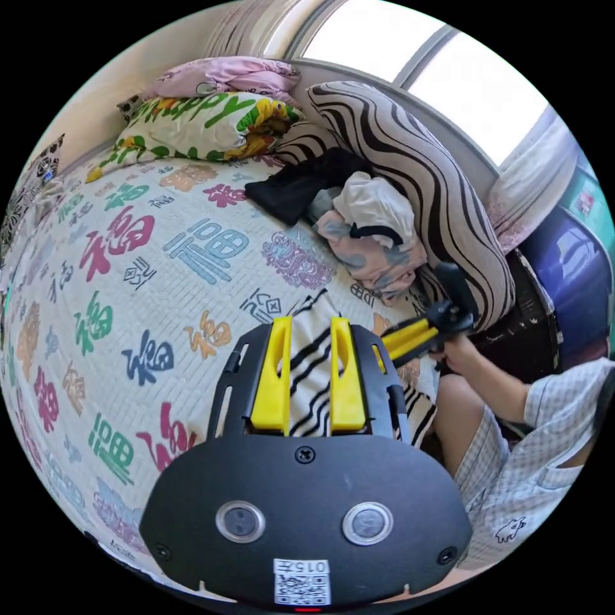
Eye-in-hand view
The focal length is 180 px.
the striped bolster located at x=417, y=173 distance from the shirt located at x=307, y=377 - 19.6 inches
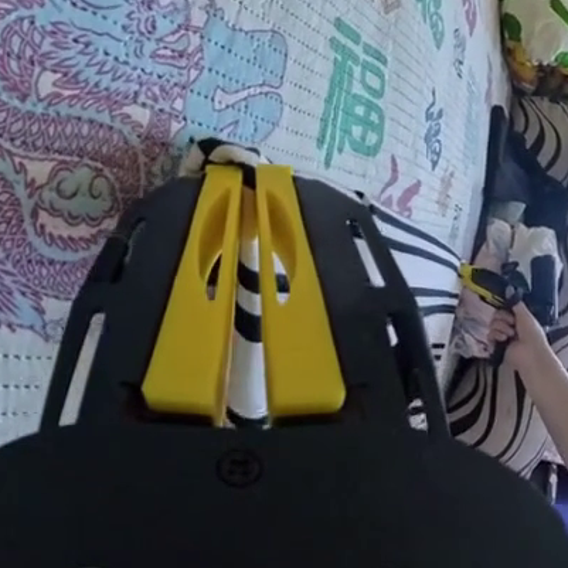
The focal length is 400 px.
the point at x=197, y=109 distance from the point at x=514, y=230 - 30.0 inches
